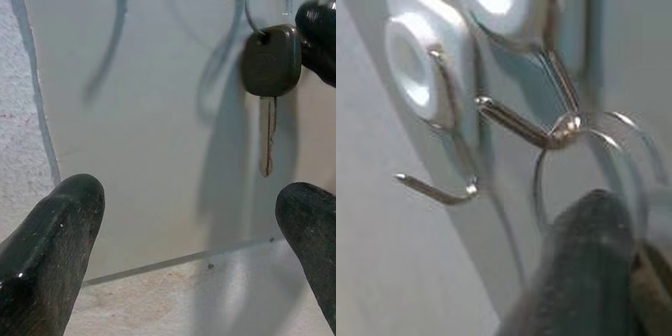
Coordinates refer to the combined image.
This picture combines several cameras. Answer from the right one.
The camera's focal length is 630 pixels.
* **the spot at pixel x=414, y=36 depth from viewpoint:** 0.176 m.
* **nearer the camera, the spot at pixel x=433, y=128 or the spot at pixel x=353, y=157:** The spot at pixel x=433, y=128.
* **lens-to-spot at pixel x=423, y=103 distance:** 0.189 m.
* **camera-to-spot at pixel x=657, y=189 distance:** 0.124 m.
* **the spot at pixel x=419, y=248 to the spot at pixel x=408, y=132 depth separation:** 0.048 m.
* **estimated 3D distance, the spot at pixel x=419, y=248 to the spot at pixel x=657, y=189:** 0.172 m.
